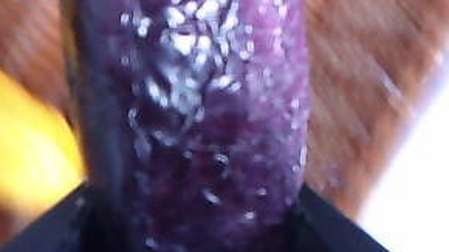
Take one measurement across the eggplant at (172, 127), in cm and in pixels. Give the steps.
Physical size ≈ 3.3 cm
Edge pixels: (81, 135), (308, 116)
Apparent size = √((308 − 81)² + (135 − 116)²) = 228 px
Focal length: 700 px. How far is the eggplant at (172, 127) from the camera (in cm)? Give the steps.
Distance from the camera = focal length × physical size / apparent size = 700 × 3.3 / 228 = 10.1 cm
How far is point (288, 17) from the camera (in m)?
0.098
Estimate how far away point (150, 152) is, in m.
0.096
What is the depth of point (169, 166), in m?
0.096
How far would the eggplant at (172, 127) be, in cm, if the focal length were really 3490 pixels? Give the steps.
Distance from the camera = focal length × physical size / apparent size = 3490 × 3.3 / 228 = 50.5 cm
